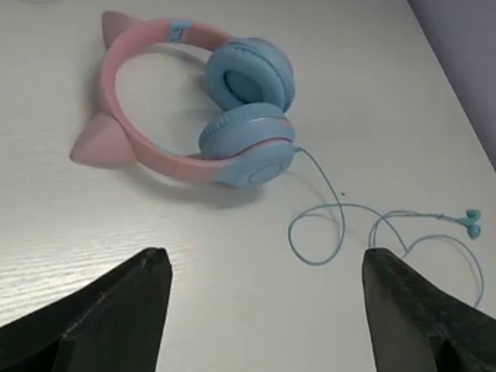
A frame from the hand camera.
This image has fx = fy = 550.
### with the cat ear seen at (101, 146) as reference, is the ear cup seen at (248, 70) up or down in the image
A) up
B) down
A)

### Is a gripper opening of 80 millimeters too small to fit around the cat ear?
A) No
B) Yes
A)

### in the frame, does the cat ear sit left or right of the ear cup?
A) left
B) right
A)

